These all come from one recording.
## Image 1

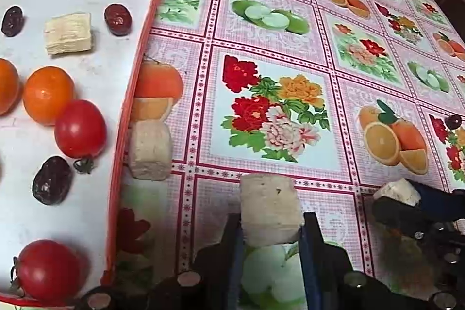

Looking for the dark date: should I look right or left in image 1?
left
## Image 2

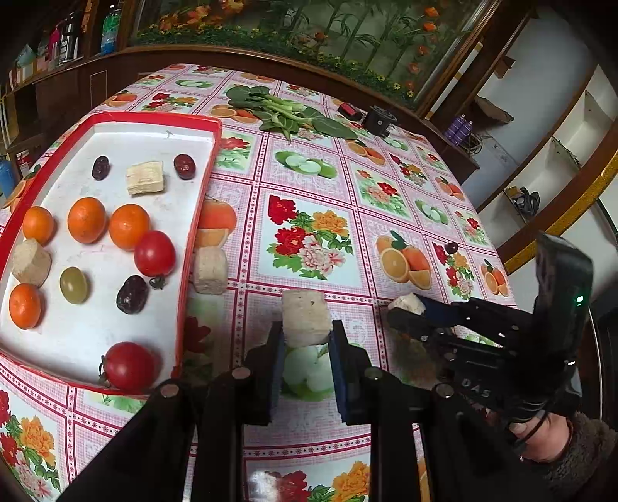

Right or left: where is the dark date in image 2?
left
